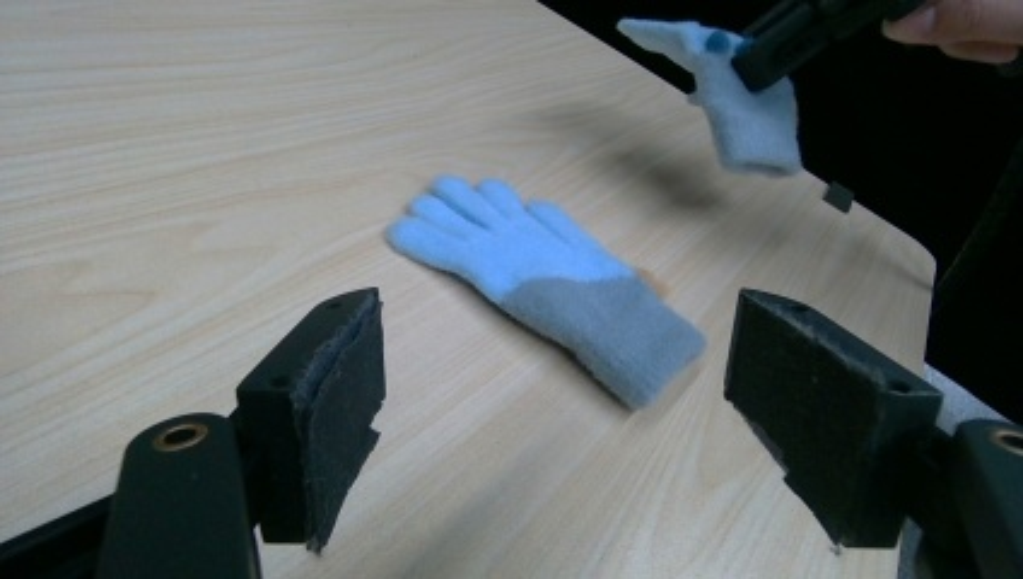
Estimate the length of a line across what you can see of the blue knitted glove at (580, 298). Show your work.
Actual span ≈ 12.9 cm
Edge pixels: (426, 194), (682, 367)
Span in the image = √((682 - 426)² + (367 - 194)²) = 309 px
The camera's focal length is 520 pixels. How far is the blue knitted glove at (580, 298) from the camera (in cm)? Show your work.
Distance = focal length × actual span / span in the image = 520 × 12.9 / 309 = 21.7 cm
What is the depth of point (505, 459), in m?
0.162
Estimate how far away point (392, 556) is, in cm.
13.2
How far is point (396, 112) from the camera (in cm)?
28.5
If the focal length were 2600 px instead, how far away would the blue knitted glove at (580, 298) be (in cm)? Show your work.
Distance = focal length × actual span / span in the image = 2600 × 12.9 / 309 = 108.5 cm
